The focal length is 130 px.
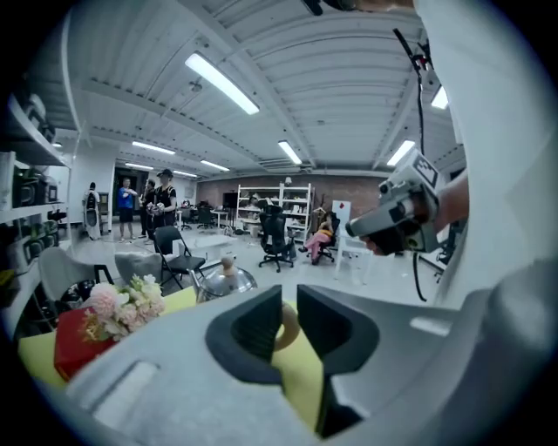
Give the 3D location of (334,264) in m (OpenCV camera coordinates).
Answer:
(1.058, 0.952, 2.674)

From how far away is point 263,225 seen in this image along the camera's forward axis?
2333 millimetres

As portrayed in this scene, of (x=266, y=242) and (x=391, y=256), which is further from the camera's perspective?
(x=391, y=256)

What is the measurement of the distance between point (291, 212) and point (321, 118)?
2.81 meters

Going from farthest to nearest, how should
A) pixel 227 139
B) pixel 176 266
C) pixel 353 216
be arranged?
pixel 353 216 > pixel 227 139 > pixel 176 266

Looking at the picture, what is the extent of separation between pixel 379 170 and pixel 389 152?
97.4 centimetres

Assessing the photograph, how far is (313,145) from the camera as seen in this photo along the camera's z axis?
3.12 m

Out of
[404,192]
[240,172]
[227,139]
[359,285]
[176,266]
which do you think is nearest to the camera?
[404,192]

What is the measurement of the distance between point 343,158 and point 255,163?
2.88m

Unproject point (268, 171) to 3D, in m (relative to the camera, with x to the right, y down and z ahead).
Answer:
(-0.606, -1.822, 4.627)

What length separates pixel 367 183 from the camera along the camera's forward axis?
368.0 cm

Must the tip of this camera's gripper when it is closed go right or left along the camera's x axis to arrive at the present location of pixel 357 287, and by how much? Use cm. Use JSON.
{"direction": "right", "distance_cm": 110.7}

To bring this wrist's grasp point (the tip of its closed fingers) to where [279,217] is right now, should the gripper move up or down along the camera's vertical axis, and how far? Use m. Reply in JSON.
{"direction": "up", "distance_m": 0.109}

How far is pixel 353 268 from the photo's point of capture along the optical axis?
246.6cm

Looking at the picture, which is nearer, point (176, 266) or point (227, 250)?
point (176, 266)

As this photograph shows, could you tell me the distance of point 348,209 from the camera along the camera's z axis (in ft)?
11.74

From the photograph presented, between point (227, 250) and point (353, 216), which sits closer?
point (227, 250)

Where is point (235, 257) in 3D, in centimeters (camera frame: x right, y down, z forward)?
(-99.7, 74.2, 249.2)

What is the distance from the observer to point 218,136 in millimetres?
2758

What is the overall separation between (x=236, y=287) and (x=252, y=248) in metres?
3.28

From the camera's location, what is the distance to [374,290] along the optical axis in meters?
1.66

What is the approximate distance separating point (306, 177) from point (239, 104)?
331.5cm

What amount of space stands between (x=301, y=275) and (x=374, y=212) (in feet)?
7.25

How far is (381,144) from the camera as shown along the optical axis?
2388 millimetres

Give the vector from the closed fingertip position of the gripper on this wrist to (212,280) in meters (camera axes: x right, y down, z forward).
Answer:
(-0.135, 0.050, 0.090)

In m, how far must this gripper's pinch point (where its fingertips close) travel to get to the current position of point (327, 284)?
2.13

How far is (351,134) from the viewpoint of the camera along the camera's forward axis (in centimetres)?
237.2
